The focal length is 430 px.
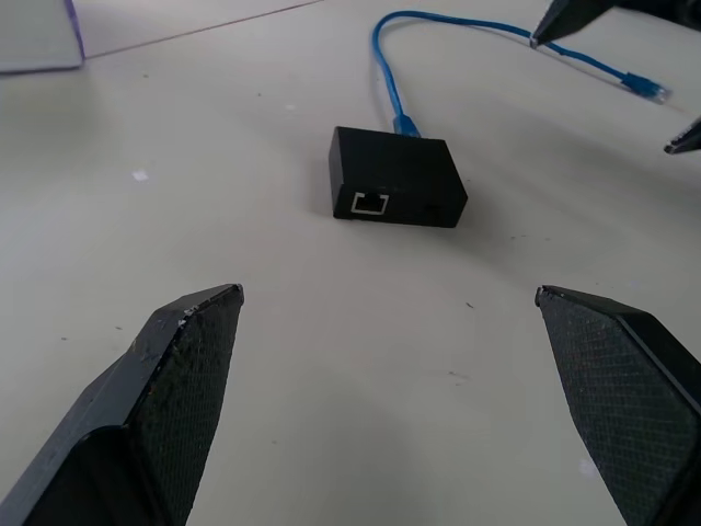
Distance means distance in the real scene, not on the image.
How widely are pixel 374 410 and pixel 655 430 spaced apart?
73 millimetres

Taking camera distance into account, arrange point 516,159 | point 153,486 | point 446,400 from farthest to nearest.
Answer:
1. point 516,159
2. point 446,400
3. point 153,486

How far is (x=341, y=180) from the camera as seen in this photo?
173 millimetres

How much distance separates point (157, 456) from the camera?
0.200 ft

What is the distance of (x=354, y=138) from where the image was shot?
0.190 meters

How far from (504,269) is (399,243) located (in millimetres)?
45

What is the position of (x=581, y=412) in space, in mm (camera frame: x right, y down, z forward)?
(45, 29, 83)

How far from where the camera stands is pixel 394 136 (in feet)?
0.650

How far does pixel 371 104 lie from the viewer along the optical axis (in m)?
0.251

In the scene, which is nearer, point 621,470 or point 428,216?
point 621,470

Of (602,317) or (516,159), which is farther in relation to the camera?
(516,159)

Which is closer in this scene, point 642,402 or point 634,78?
point 642,402

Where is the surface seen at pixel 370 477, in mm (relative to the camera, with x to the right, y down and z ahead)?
(5, 53, 107)

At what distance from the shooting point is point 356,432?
11.4 centimetres

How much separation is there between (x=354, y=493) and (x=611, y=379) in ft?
0.204

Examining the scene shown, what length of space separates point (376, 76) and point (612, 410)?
253 millimetres

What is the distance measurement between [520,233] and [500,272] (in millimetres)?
31

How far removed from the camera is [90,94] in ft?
0.674

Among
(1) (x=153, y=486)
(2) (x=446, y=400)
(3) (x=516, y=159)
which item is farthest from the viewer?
(3) (x=516, y=159)

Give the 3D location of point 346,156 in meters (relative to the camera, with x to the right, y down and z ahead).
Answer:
(-0.002, -0.045, 0.181)

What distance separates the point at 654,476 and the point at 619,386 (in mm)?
14

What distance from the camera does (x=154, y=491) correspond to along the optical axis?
2.40 inches

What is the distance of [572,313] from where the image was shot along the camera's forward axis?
0.086m
